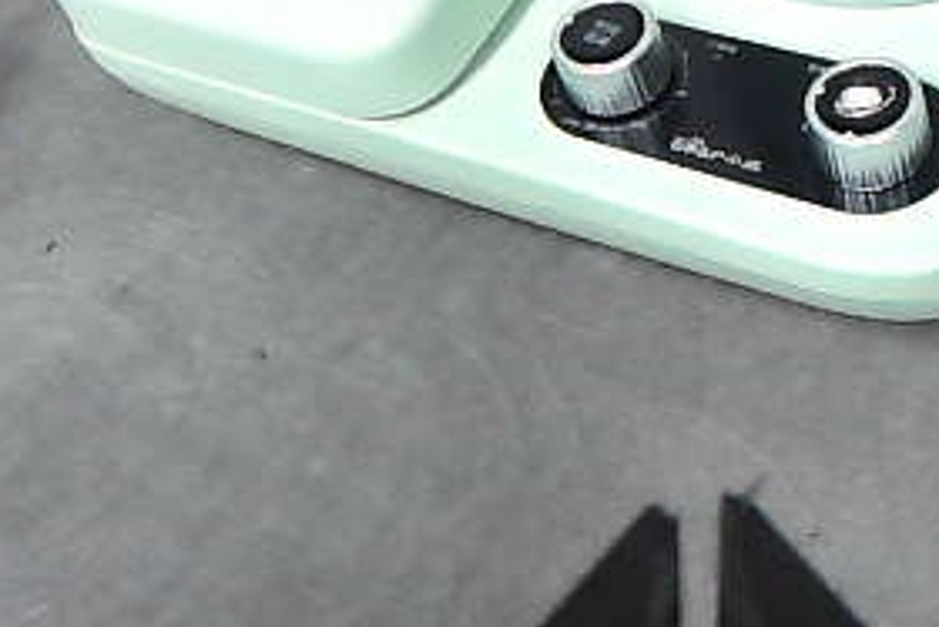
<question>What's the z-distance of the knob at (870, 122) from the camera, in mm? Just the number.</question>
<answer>409</answer>
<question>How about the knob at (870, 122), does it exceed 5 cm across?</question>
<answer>no</answer>
